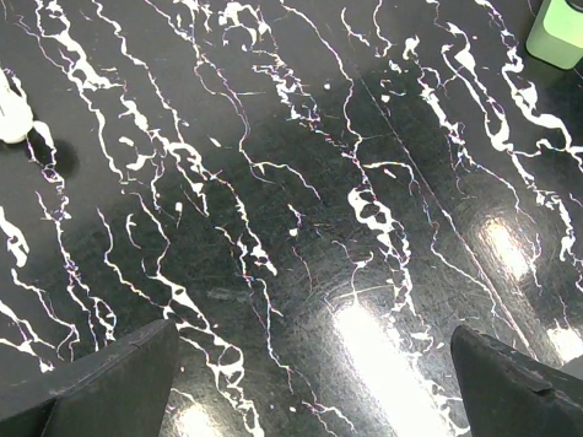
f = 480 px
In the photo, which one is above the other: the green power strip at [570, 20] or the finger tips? The green power strip at [570, 20] appears above the finger tips in the photo.
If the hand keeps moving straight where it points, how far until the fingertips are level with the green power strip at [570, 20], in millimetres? That'd be 325 mm.
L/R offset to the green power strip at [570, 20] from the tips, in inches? I'd say 7.9 in right.
